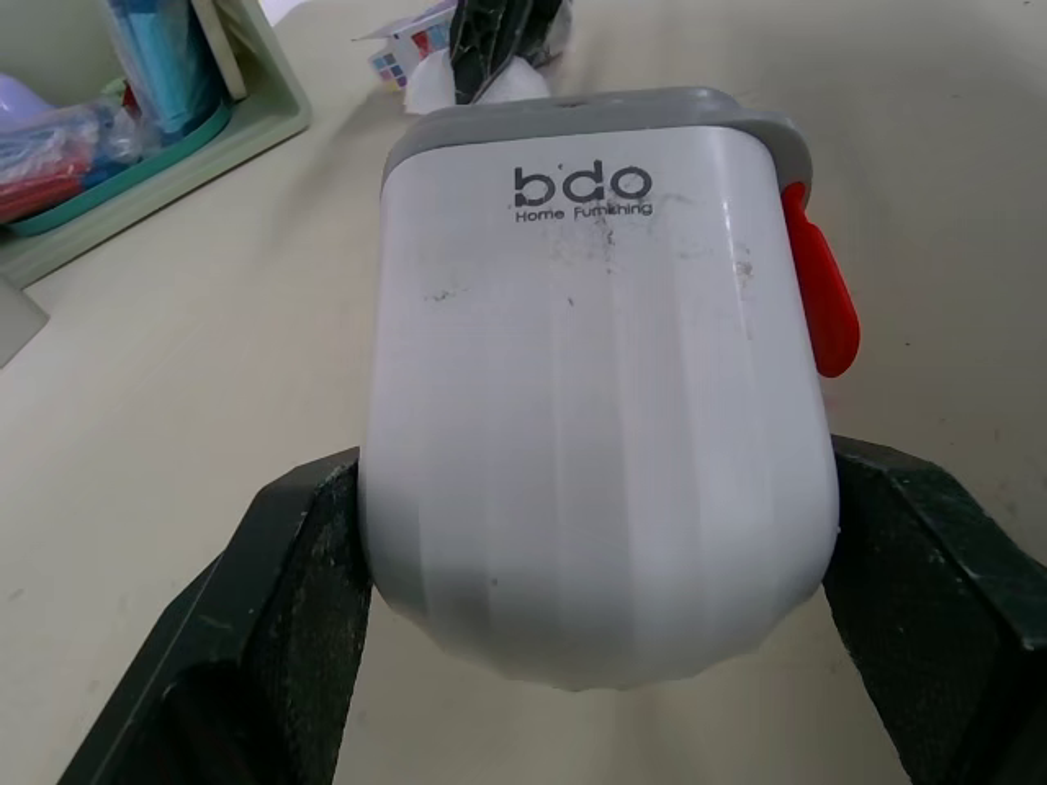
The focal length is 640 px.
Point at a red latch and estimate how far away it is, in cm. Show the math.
Pixel: (835, 327)
Opposite edges: (800, 184), (843, 370)
Apparent size = √((843 − 800)² + (370 − 184)²) = 191 px
True size ≈ 3.0 cm
Distance from the camera = focal length × true size / apparent size = 640 × 3.0 / 191 = 10.1 cm
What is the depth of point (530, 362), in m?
0.079
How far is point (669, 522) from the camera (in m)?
0.069
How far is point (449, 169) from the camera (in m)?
0.095
